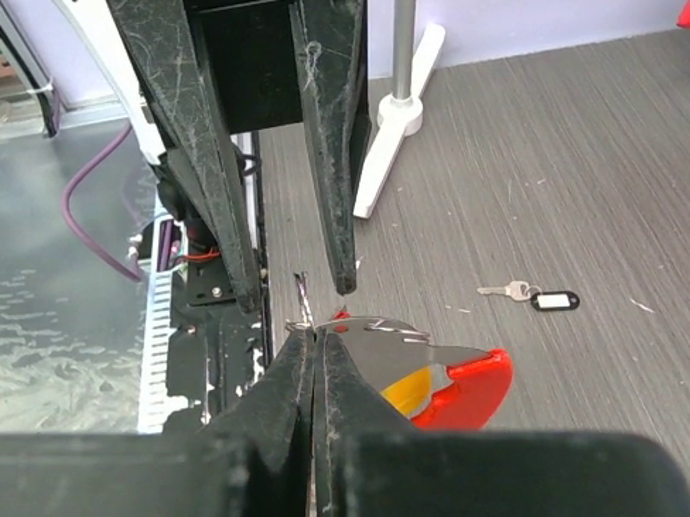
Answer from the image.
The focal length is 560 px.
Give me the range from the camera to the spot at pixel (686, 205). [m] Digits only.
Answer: 0.629
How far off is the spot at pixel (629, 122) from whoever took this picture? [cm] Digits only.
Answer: 71.4
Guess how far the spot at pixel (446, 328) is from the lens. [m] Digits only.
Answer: 0.564
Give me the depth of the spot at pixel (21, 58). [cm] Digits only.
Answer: 74.9
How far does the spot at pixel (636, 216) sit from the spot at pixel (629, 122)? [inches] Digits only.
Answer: 6.2
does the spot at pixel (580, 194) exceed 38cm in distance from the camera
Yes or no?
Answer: Yes.
